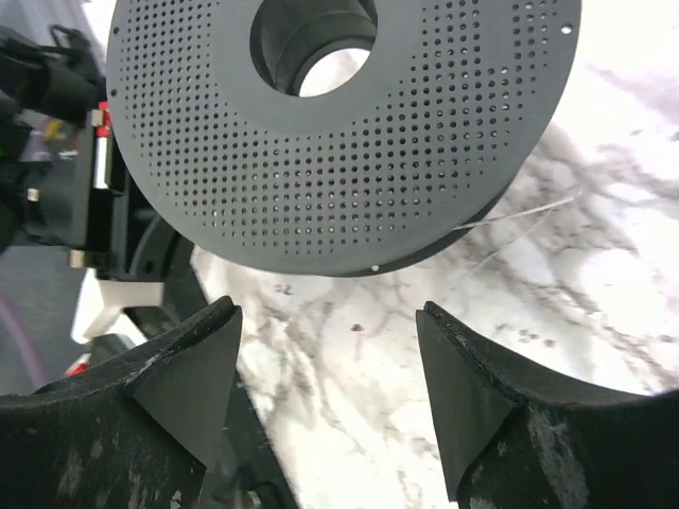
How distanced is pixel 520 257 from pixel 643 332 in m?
0.10

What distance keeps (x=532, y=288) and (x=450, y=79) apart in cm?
21.4

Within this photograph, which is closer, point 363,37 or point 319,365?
point 363,37

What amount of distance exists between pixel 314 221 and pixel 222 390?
6.9 centimetres

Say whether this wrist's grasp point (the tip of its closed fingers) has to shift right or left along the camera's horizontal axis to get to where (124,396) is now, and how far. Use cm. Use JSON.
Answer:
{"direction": "left", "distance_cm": 3.3}

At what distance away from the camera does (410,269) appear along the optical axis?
0.35 meters

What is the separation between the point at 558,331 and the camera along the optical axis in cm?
30.7

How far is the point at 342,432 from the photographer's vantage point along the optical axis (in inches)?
14.92

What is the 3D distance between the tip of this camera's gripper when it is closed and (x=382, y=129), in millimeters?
71

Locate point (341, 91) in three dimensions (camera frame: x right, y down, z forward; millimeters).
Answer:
(-1, -65, 162)

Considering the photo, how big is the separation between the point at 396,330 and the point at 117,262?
223mm

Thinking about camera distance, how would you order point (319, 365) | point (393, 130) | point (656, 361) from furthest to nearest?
1. point (319, 365)
2. point (656, 361)
3. point (393, 130)

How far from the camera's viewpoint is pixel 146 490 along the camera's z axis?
81 mm

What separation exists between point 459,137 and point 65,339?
1.925ft

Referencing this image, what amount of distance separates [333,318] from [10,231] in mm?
248

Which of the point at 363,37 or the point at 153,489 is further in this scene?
the point at 363,37

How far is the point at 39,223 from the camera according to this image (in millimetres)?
249

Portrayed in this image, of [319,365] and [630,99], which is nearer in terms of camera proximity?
[630,99]

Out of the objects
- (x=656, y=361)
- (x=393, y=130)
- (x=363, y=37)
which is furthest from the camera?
(x=656, y=361)

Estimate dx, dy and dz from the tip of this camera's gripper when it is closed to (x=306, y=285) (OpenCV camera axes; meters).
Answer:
(-0.029, 0.007, 0.248)

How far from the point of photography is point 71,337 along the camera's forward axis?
53.9 cm

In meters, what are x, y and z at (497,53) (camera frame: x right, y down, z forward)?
(0.056, -0.073, 0.148)

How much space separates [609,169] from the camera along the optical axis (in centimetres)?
29.5

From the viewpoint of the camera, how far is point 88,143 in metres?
0.23

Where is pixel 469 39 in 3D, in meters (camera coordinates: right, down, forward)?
(0.046, -0.080, 0.151)

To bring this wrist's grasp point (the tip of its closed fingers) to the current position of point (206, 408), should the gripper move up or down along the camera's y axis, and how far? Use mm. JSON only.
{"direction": "down", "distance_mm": 22}

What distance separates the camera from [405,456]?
1.161 feet
